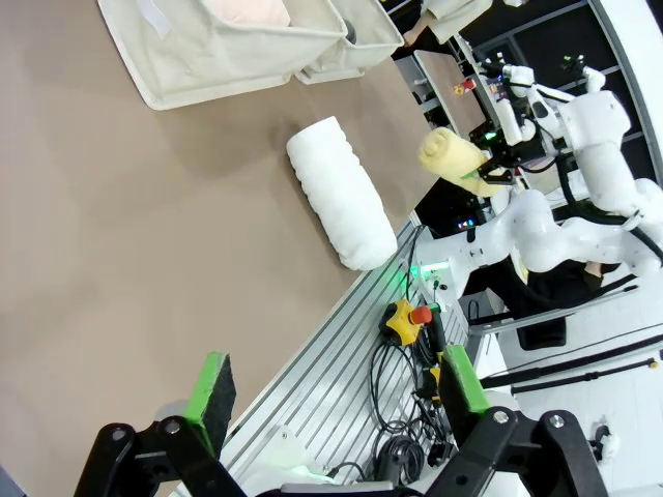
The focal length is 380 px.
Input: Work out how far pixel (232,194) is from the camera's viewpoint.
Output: ~41.5 cm
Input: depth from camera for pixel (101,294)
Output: ~27.0 cm
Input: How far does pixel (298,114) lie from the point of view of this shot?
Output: ~56.0 cm
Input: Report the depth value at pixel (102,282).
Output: ~27.3 cm
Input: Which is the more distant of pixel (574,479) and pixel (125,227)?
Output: Pixel (125,227)
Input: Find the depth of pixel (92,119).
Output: ~29.7 cm
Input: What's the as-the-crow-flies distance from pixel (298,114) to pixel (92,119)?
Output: ~33.1 cm
